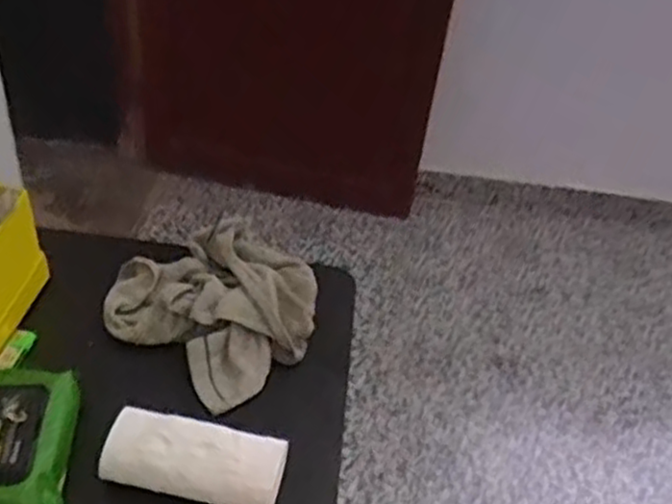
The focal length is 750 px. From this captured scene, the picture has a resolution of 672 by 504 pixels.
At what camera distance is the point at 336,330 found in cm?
80.6

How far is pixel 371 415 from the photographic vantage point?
163.0cm

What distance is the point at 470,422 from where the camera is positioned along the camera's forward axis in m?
1.626

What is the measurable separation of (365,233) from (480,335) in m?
0.460

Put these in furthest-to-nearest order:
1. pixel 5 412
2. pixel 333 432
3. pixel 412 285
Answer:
pixel 412 285
pixel 333 432
pixel 5 412

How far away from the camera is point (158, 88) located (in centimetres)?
218.1

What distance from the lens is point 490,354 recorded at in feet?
5.726

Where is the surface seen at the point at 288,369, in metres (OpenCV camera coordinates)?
(-0.047, 0.119, 0.759)

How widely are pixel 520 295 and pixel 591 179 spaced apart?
398 millimetres

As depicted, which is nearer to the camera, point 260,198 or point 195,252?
point 195,252

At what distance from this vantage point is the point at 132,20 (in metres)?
2.022

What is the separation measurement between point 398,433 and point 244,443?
1015 mm

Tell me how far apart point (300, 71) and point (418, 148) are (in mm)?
410

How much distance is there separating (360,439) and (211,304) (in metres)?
0.913

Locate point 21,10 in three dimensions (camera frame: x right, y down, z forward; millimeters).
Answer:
(-783, -602, 1878)

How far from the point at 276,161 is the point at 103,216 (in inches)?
21.66

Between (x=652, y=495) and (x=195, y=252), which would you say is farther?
(x=652, y=495)

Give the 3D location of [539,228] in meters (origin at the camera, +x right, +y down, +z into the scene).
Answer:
(0.539, -0.062, 1.986)

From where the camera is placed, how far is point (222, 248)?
810mm

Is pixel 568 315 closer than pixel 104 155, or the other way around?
pixel 568 315

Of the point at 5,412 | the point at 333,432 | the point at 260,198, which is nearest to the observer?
the point at 5,412

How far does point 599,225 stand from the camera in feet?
6.656

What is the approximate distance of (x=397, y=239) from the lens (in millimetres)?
2044
